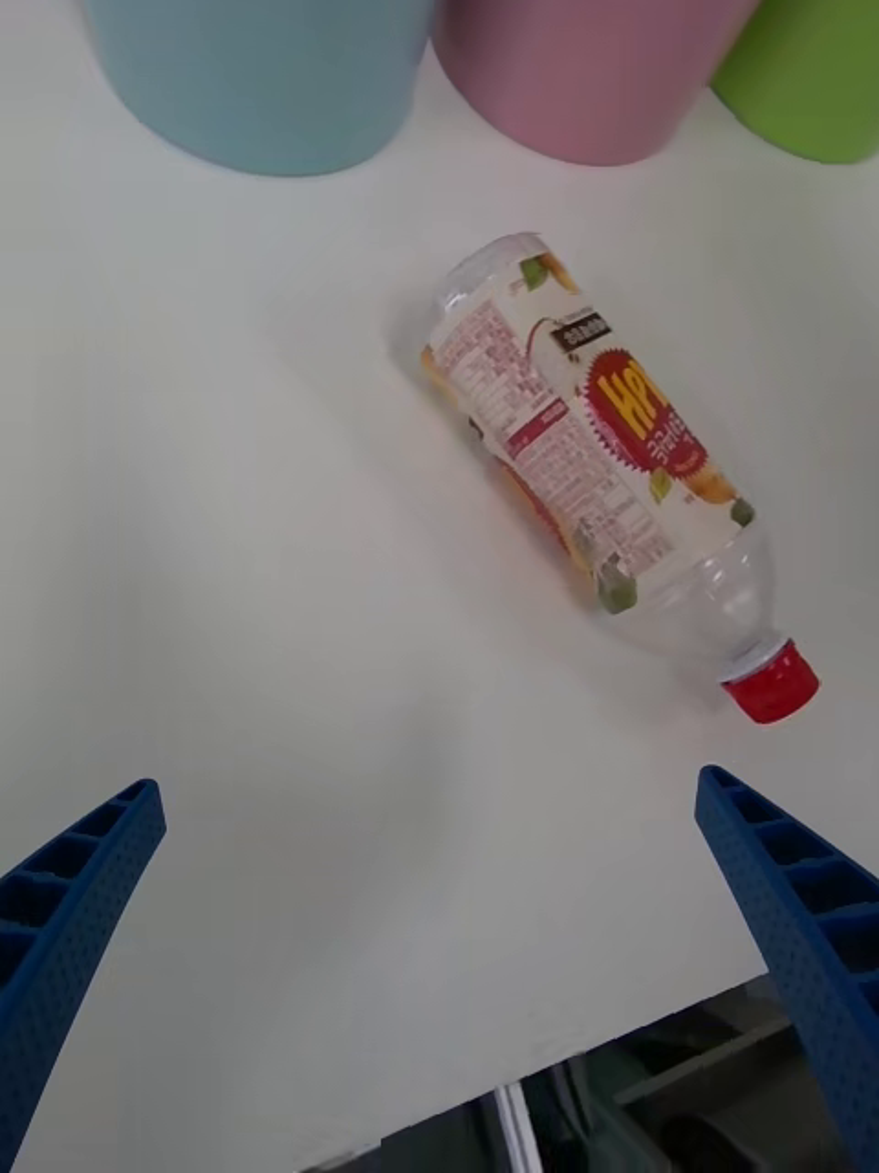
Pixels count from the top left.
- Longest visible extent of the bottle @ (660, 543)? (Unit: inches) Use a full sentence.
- The real-world length of the bottle @ (660, 543) comes to approximately 8.2 inches.
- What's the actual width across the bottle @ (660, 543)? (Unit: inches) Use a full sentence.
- Measured across, the bottle @ (660, 543) comes to 2.5 inches.
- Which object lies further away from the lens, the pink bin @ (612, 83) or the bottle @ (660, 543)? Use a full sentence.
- Between the pink bin @ (612, 83) and the bottle @ (660, 543), the greater distance from the camera belongs to the pink bin.
